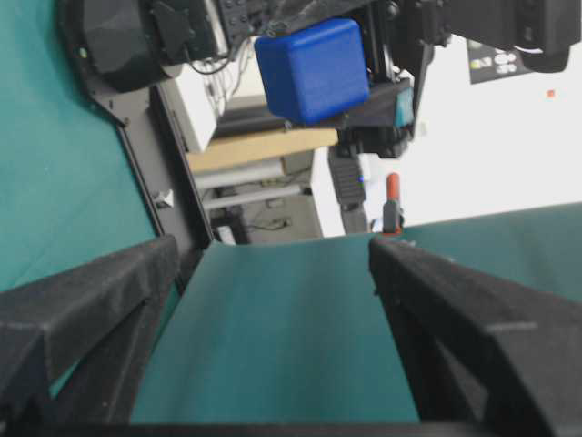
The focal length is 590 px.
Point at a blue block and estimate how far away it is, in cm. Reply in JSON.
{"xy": [314, 73], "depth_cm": 26.7}
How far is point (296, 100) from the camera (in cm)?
27.0
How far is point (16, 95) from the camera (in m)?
0.553
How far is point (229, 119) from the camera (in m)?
1.933
